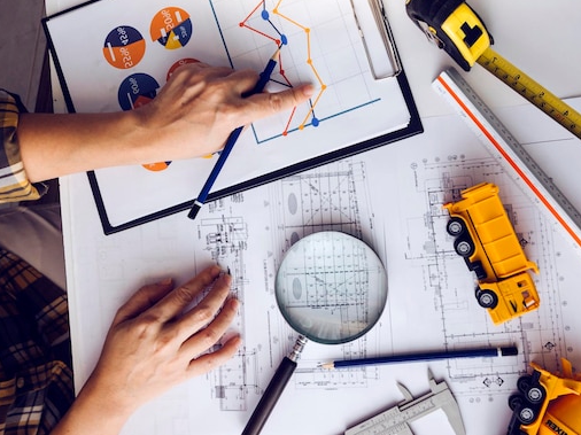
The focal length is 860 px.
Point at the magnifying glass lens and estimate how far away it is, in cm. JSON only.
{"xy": [331, 287], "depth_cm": 77.3}
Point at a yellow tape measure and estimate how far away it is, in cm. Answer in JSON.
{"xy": [478, 48], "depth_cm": 74.3}
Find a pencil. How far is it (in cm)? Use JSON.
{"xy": [423, 356], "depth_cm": 76.6}
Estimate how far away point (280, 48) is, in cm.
77.3
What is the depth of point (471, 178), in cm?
77.3
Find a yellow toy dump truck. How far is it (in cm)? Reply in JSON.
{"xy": [493, 253], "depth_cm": 74.8}
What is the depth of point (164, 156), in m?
0.767
